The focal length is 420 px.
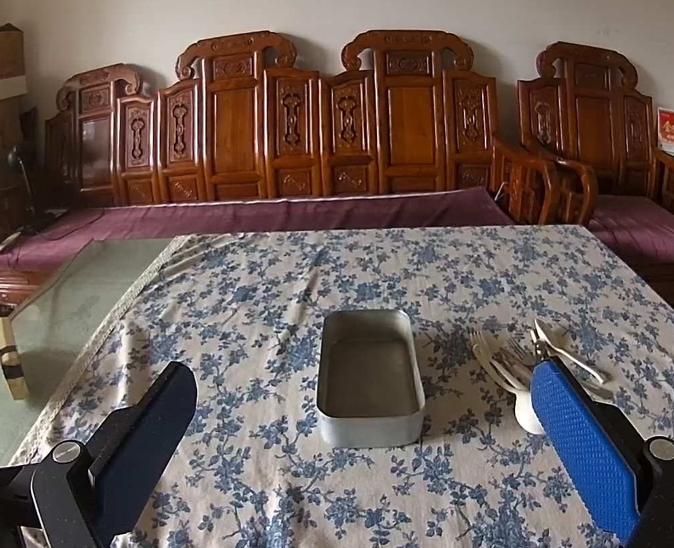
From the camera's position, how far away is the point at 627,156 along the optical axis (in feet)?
4.75

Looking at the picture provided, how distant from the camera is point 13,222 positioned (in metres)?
1.42

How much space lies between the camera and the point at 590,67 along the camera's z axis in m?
1.36

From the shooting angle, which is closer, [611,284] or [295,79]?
[611,284]

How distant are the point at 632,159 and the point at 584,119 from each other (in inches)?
12.11

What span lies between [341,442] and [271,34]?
154.1 cm

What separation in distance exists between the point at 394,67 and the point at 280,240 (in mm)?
943

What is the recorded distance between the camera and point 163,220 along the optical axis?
1460mm

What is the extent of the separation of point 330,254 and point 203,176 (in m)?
0.98

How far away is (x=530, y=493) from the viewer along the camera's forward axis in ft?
1.20

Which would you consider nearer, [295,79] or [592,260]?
[592,260]

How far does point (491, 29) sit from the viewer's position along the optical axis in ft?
4.58

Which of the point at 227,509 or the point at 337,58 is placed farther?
the point at 337,58

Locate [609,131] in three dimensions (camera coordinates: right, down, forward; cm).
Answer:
(117.4, -60.2, 143.6)

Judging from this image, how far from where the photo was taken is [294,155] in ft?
5.21

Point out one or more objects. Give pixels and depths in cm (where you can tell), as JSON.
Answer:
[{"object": "blue-flowered tablecloth", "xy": [296, 495], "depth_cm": 39.8}, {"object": "small wooden block", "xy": [9, 361]}, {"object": "carved wooden bench", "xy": [296, 164], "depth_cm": 159.6}, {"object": "empty grey metal tin", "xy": [369, 378], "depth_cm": 55.6}]

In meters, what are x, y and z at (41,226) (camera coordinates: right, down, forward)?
(-1.311, -0.181, 1.483)

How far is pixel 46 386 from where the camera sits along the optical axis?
0.53 metres
